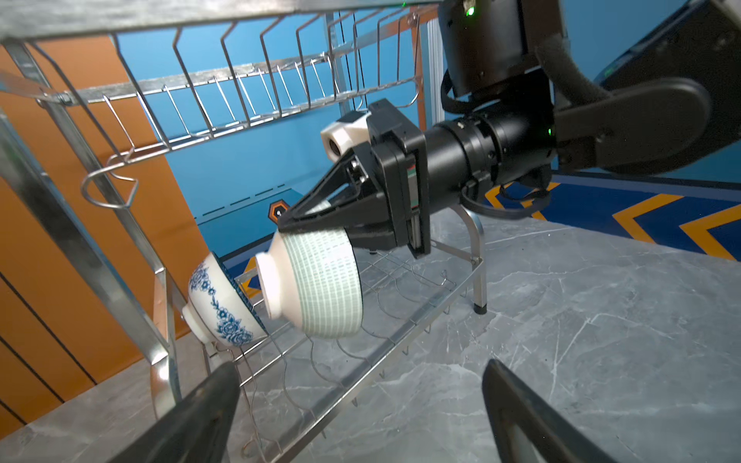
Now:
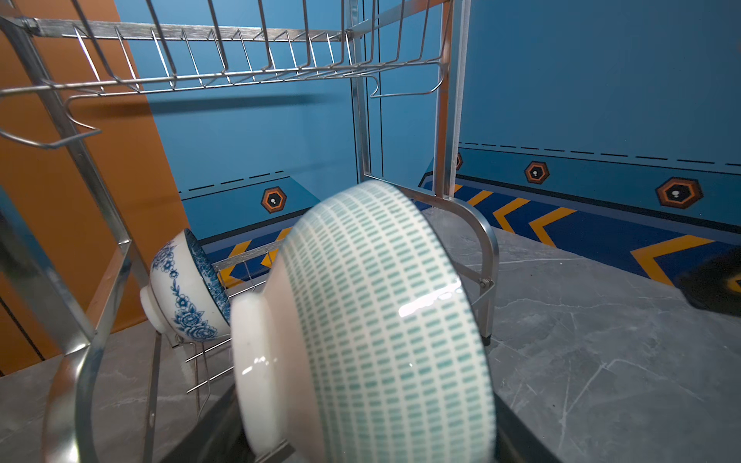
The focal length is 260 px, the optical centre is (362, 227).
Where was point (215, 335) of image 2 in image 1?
[252, 338]
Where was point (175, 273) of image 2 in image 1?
[213, 291]
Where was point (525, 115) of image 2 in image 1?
hidden
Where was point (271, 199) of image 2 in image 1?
[277, 212]
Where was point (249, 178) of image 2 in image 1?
[255, 195]
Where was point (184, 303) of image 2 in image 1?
[224, 315]
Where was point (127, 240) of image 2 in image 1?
[162, 268]
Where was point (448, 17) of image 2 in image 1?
[417, 39]
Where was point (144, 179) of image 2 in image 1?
[163, 211]
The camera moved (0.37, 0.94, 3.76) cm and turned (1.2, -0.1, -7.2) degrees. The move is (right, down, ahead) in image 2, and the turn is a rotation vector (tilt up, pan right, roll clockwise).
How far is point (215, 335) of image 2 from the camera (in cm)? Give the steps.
In image 1: (252, 338)
Lens distortion: small, but non-square pixels can throw off triangulation
Estimated depth ≈ 24.4 cm
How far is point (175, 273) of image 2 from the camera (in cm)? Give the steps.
In image 1: (213, 291)
Lens distortion: small
Without the rotation = (213, 291) rotated by (-1.2, 0.1, 7.2) degrees = (206, 277)
Disparity in x = 206 - 175 = 31 px
Pixels from centre = 206 - 362 = -156 px
Depth = (focal length × move right - pixels from centre × move ahead) / disparity = (260 × 0.37 - (-156) × 3.76) / 31 = (96.2 - (-586.56)) / 31 = 682.76 / 31 = 22.0 cm
